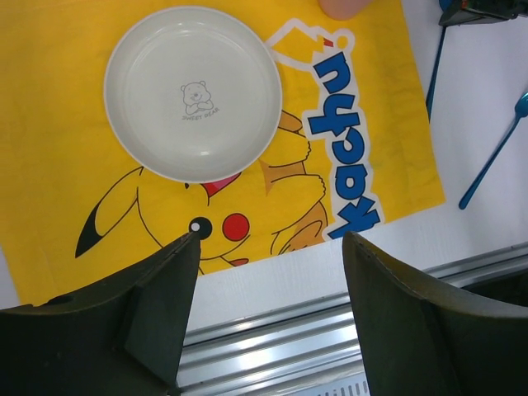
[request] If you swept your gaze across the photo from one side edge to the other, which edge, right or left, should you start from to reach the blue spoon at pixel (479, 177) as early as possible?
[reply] right
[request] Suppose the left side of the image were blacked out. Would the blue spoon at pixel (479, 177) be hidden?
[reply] no
